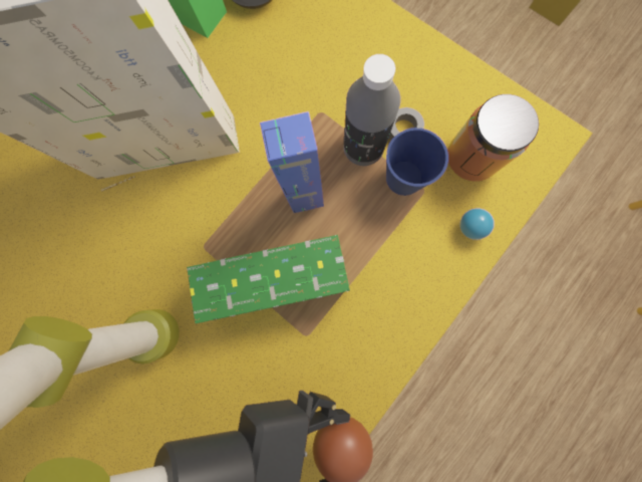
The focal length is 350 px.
(1) Depth ordering question: the box at (294, 160) in front of the jar at (493, 137) relative to the camera?
a. Yes b. No
Solution: a
(2) Find the real distance, not the image one, between the box at (294, 160) and the spot at pixel (247, 6).
a. 14.7in b. 4.1in c. 27.7in d. 7.8in
Solution: a
(3) Next: depth of the ball at (343, 451) minus depth of the spot at pixel (72, 31).
a. 5.2in b. 3.4in
Solution: b
(4) How much deeper does the spot at pixel (401, 1) sit in the image than the spot at pixel (174, 284)?
a. 64.8in b. 112.8in c. 196.3in d. 37.2in
Solution: d
(5) For my depth test, please say which of the spot at pixel (166, 55) and the spot at pixel (247, 6) is the farther object.
a. the spot at pixel (247, 6) b. the spot at pixel (166, 55)
Solution: a
(6) What's the distance from my viewpoint to the spot at pixel (211, 157)?
a. 20.6in b. 31.1in c. 13.6in
Solution: a
(7) Checking: how far is the spot at pixel (588, 438) from my camera right now?
a. 29.1in b. 46.0in c. 114.9in d. 72.7in
Solution: b
(8) Could you tell me how far apart the ball at (343, 451) and the jar at (493, 137) really are?
a. 3.9in b. 7.7in c. 15.1in d. 29.5in
Solution: c
